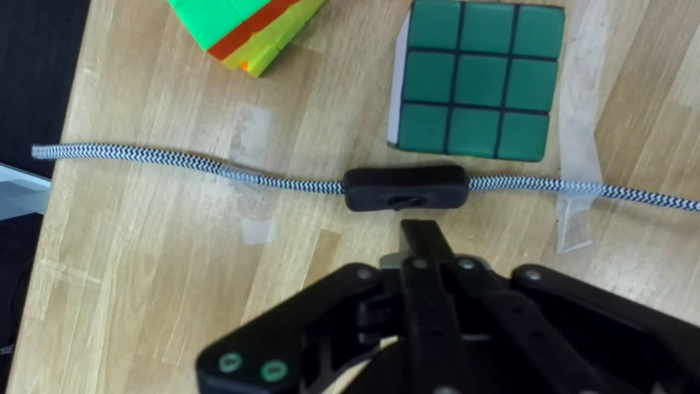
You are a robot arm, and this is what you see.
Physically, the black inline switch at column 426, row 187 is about 5.7 centimeters in length.
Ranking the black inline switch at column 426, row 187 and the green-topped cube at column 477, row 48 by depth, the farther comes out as the black inline switch.
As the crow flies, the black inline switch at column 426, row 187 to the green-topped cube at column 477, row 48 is 6.5 centimeters.
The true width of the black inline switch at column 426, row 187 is 1.9 centimeters.
